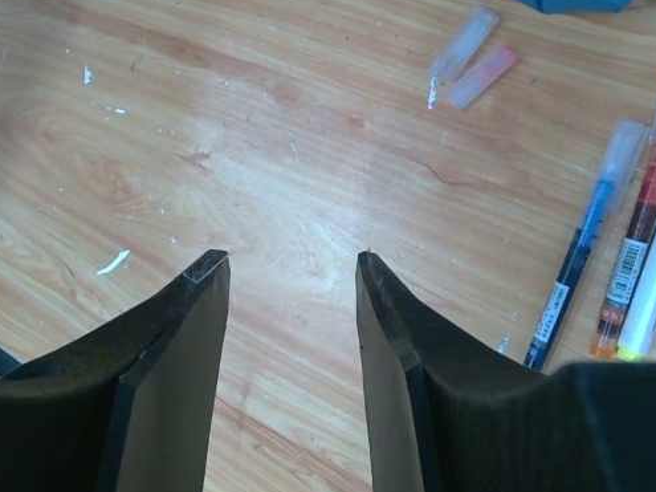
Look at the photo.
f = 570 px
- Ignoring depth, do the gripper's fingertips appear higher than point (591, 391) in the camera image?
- Yes.
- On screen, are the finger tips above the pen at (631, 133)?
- No.
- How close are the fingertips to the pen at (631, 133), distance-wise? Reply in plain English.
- 20.0 centimeters away.
